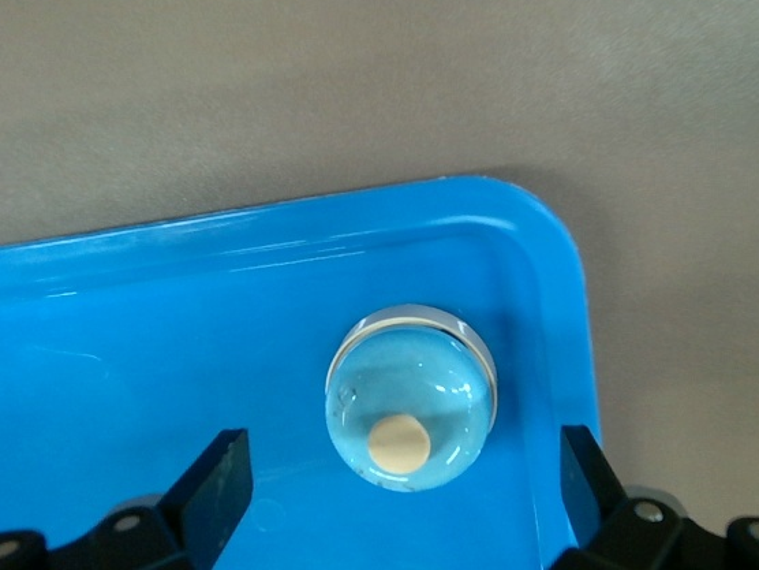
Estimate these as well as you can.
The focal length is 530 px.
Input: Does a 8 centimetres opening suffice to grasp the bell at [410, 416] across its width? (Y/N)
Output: Y
